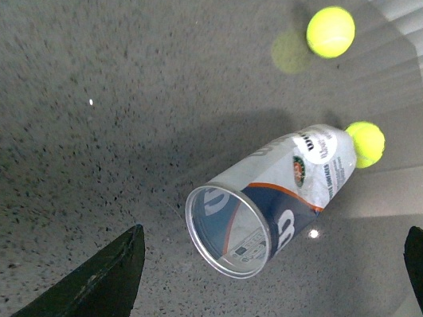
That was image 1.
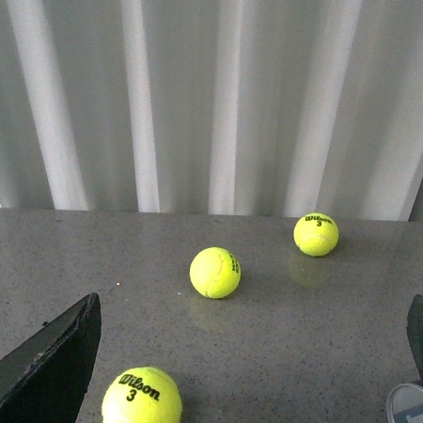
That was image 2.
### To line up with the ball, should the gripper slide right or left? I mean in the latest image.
left

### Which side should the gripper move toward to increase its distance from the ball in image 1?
left

